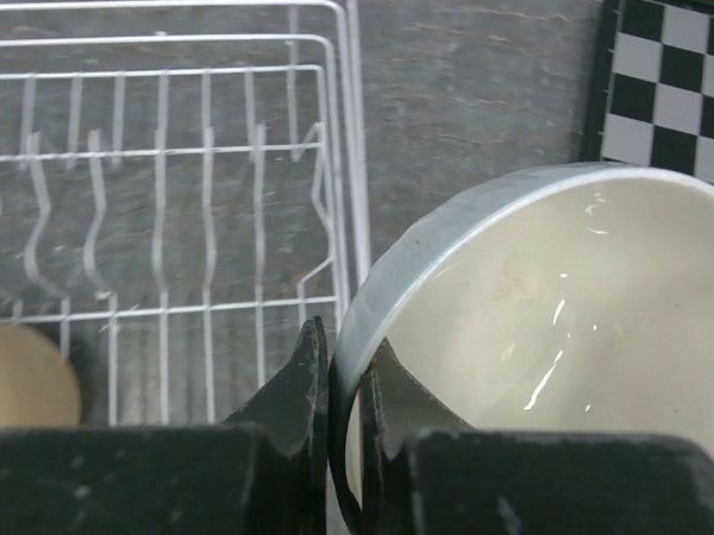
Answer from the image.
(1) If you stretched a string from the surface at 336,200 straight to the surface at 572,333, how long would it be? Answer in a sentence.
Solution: distance from the surface at 336,200 to the surface at 572,333 is roughly 235mm
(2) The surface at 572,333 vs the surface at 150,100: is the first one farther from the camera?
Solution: no
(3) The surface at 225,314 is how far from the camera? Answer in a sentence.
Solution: The depth at the surface at 225,314 is 352mm.
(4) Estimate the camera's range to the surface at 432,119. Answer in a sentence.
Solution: As far as I can tell, the surface at 432,119 is 394mm from the camera.
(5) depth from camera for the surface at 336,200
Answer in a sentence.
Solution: The surface at 336,200 lies at roughly 375mm from the camera.
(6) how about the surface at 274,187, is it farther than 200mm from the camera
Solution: yes
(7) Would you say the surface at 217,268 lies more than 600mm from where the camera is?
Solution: no
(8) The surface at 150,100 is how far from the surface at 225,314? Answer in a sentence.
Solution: The 3D distance between the surface at 225,314 and the surface at 150,100 comes to 170mm.
